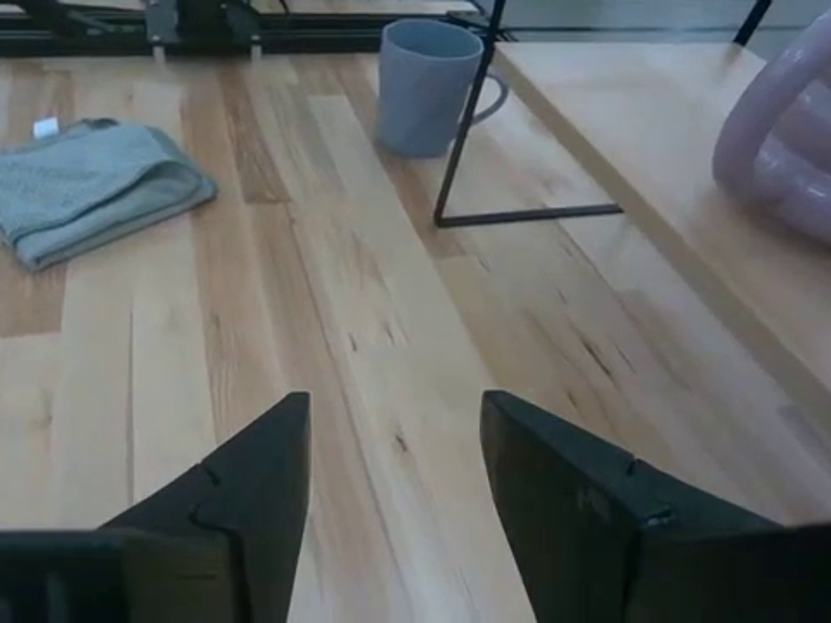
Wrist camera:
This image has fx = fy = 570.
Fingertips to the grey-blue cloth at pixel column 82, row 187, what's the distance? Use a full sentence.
The grey-blue cloth at pixel column 82, row 187 sits 40.2 centimeters from the gripper's fingertips.
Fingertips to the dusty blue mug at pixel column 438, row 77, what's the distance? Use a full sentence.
The dusty blue mug at pixel column 438, row 77 sits 42.4 centimeters from the gripper's fingertips.
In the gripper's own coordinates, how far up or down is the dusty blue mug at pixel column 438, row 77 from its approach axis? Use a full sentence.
In the gripper's own frame, the vertical correction needed to align with the dusty blue mug at pixel column 438, row 77 is 7.6 centimeters up.
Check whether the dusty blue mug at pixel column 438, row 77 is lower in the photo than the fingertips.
No.
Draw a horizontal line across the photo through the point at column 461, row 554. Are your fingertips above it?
Yes.
